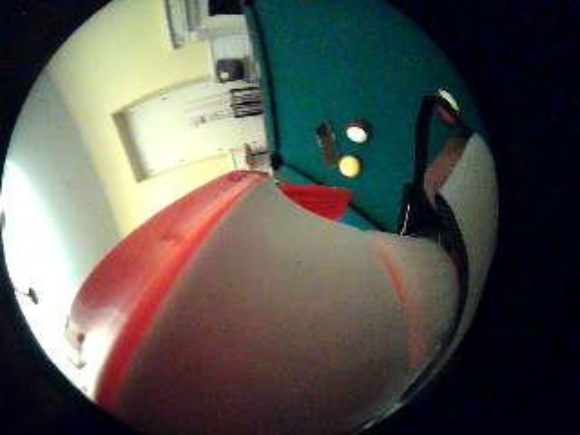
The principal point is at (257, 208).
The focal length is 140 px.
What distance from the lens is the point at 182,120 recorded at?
210.2 centimetres

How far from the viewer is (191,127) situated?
7.308ft

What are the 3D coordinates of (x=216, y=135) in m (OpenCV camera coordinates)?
(-0.779, -1.403, 2.443)

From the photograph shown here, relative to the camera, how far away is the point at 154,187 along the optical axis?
2270 millimetres

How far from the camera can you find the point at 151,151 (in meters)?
2.190

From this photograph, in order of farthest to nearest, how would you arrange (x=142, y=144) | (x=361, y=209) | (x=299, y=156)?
(x=142, y=144)
(x=299, y=156)
(x=361, y=209)

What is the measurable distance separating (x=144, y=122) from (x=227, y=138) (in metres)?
1.671

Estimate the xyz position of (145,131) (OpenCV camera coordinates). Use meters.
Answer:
(-2.086, -1.441, 1.958)

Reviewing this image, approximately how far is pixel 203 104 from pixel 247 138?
1.071 metres

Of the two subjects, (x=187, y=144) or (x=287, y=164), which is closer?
(x=287, y=164)

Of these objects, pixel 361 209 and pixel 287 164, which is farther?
pixel 287 164

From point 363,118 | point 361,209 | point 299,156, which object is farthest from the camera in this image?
point 299,156

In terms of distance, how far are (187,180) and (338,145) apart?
8.386 feet

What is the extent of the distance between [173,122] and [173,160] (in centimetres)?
74.0

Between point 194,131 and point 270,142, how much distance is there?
2215mm

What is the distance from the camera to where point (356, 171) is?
305 mm

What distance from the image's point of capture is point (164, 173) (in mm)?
2276

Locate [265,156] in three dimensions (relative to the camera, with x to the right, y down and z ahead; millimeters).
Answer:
(149, -933, 2458)

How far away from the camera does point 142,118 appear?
5.917ft

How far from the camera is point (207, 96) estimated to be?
6.571ft

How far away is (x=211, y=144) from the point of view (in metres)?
2.504

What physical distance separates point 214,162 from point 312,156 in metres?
2.281

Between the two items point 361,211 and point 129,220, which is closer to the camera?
point 361,211
